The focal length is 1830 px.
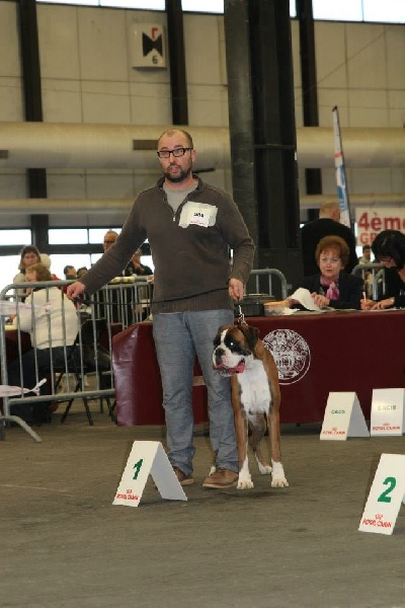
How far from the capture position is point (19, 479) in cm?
953

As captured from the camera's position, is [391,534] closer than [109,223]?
Yes

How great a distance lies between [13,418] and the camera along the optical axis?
1266 centimetres

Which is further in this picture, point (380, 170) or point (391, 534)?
point (380, 170)

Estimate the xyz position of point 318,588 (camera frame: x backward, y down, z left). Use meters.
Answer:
(-5.32, 0.82, -0.34)

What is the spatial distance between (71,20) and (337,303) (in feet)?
57.2

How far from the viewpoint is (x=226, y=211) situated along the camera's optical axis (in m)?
8.37

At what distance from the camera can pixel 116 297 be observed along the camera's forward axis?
15.7 meters

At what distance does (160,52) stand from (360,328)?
61.8ft

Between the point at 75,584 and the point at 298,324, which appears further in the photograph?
the point at 298,324

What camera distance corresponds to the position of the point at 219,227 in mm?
8381

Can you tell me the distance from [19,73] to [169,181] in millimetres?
20115

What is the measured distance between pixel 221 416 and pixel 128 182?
70.0 feet

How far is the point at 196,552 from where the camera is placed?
246 inches

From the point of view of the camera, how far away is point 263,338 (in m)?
11.3

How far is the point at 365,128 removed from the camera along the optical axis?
26.8 metres

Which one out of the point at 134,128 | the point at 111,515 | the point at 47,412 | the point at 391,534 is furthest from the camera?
the point at 134,128

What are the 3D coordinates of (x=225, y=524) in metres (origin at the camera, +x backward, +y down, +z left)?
(-7.09, 0.85, -0.09)

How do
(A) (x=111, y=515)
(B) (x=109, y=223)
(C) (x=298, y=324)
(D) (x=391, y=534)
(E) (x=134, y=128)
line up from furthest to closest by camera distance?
(B) (x=109, y=223) → (E) (x=134, y=128) → (C) (x=298, y=324) → (A) (x=111, y=515) → (D) (x=391, y=534)

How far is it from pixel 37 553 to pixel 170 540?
51cm

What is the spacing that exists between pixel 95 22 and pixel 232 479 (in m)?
21.2

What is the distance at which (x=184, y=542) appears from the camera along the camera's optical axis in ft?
21.5

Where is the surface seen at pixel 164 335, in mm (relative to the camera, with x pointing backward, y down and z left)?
(-8505, 148, 176)
